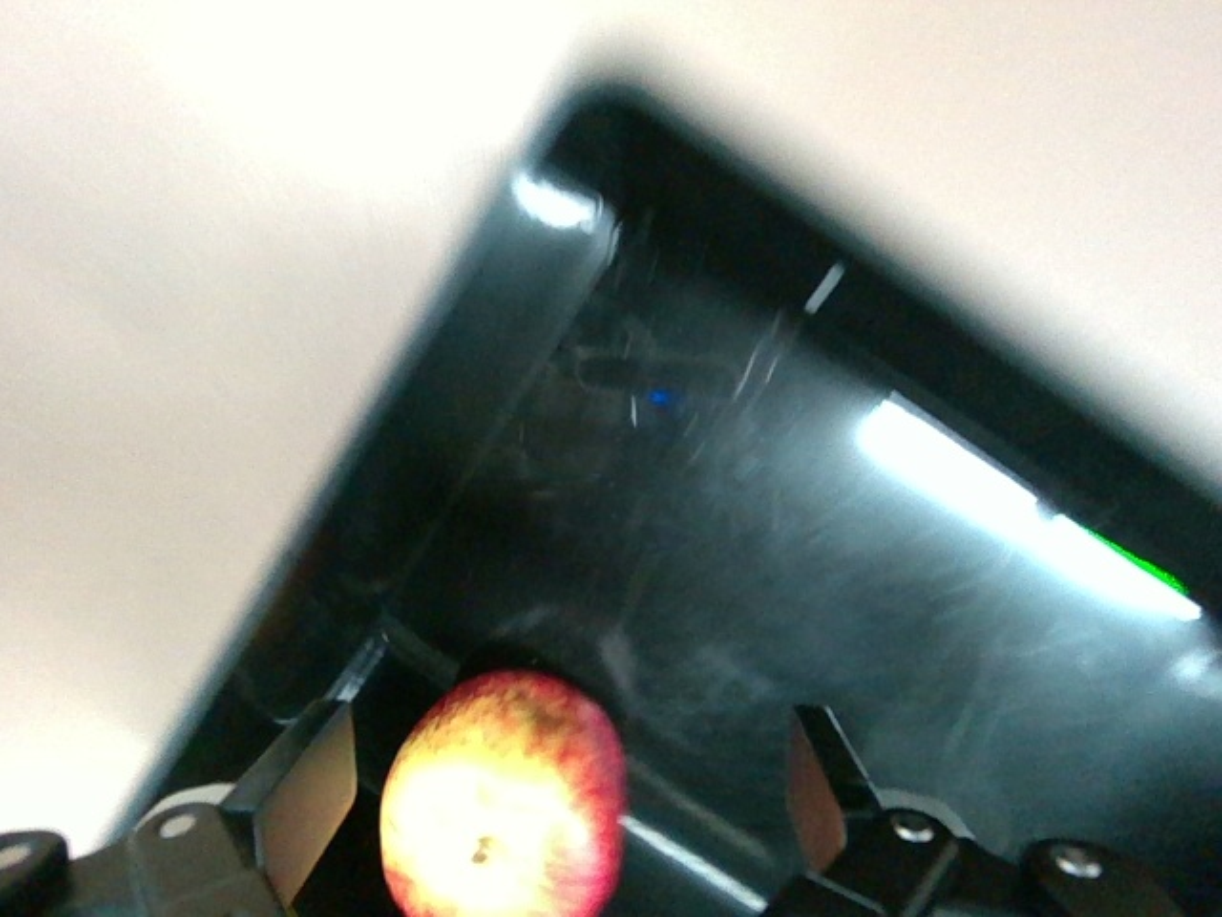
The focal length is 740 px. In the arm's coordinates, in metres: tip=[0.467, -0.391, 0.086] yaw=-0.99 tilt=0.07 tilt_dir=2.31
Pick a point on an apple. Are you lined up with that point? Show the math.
Apple: pixel (503, 793)
Spot straight below the gripper: (571, 743)
Error right in the picture ~ -0.014 m
Error up in the picture ~ -0.006 m
Picture right, in the arm's axes = (cos(yaw), sin(yaw)) = (cos(-0.99), sin(-0.99)) = (0.549, -0.836)
Picture up, in the arm's axes = (-sin(yaw), cos(yaw)) = (0.836, 0.549)
Move = error right * picture right + error up * picture up = -0.014 * (0.549, -0.836) + (-0.006) * (0.836, 0.549) = (-0.013, 0.008) m
Goal = tip + move = (0.467, -0.391) + (-0.013, 0.008) = (0.454, -0.383) m
Length of the move = sqrt((-0.013)**2 + 0.008**2) = 0.015 m
Lined up (within 0.02 m)? 0.015 < 0.02, so yes
